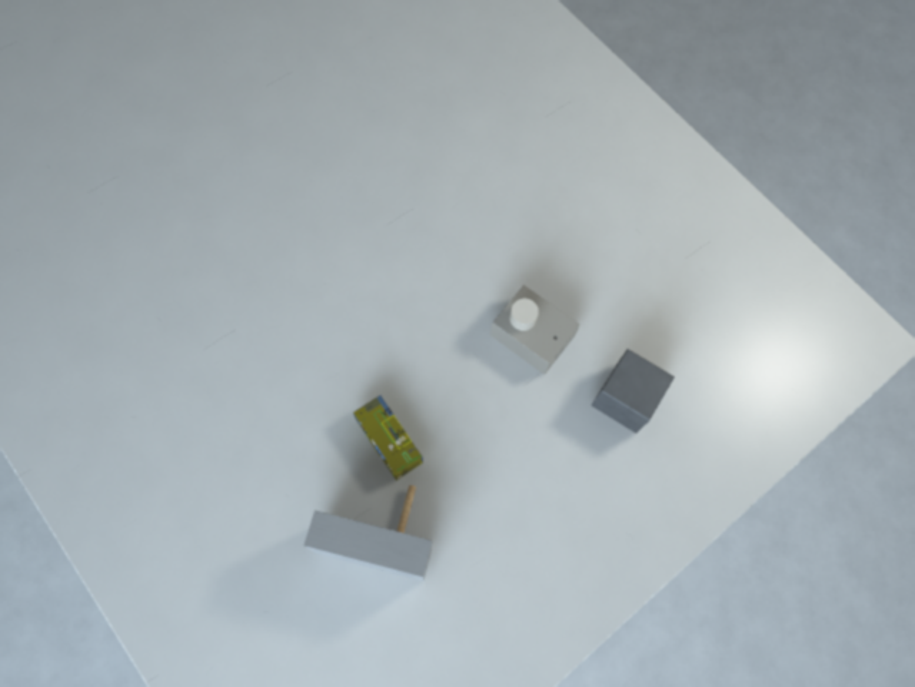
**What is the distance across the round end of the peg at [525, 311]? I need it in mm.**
30

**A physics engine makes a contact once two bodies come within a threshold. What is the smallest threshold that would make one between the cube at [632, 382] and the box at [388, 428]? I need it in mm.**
201

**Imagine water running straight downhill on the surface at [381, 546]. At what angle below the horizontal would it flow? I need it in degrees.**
0

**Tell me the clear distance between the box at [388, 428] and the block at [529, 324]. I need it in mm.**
149

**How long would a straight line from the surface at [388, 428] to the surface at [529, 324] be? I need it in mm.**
193

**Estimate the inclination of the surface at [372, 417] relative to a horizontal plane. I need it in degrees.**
0

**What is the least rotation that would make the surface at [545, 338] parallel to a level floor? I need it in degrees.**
1

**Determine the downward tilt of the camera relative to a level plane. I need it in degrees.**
70

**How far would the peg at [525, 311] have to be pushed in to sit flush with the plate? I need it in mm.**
21

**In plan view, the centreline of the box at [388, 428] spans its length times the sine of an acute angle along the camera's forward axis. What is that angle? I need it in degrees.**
55

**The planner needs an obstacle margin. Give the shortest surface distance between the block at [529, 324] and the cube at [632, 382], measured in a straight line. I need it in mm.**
58

